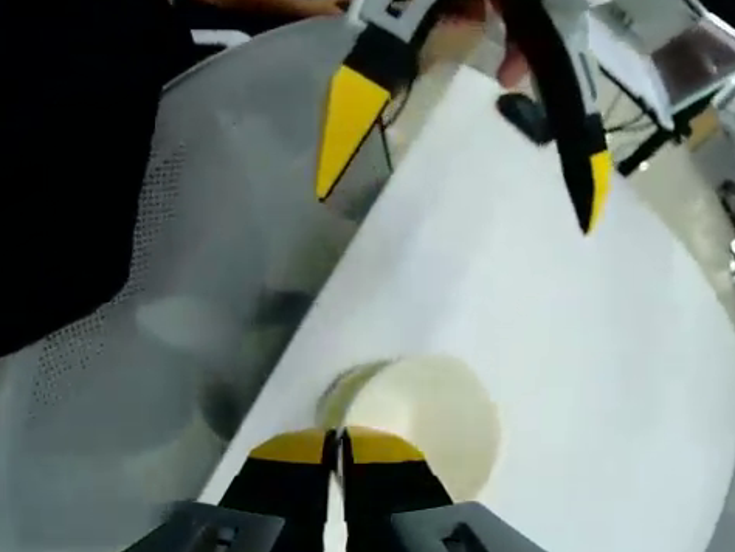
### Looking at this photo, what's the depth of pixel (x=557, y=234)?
approximately 342 millimetres

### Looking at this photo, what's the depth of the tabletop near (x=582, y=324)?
approximately 309 millimetres

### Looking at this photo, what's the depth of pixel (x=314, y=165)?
approximately 239 millimetres

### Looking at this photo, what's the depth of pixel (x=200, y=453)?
approximately 208 millimetres

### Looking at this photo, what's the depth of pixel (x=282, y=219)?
approximately 237 millimetres

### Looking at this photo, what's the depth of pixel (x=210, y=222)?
approximately 187 millimetres

